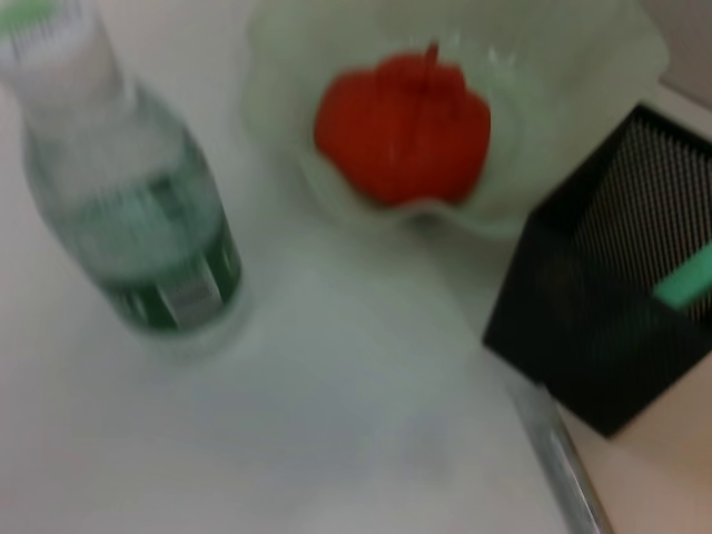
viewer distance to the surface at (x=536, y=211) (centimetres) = 22.3
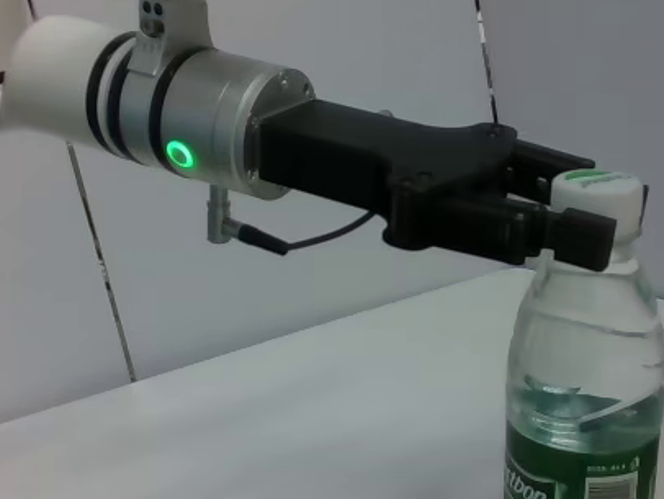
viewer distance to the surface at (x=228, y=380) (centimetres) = 82.7
